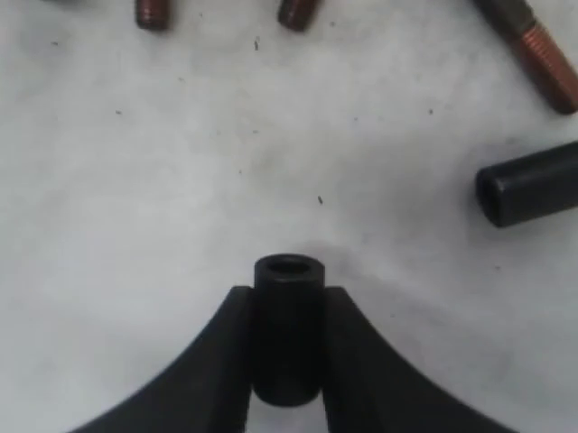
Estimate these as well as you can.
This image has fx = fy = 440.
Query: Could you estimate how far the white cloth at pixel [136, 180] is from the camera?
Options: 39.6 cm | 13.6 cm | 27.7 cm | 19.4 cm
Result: 13.6 cm
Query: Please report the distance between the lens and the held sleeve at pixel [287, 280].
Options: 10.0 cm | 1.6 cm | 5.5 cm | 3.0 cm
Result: 10.0 cm
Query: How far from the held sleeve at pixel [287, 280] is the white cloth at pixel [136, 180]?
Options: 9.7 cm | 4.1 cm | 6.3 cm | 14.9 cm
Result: 6.3 cm
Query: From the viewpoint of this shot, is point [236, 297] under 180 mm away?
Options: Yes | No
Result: Yes
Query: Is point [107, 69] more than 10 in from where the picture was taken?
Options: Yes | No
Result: No
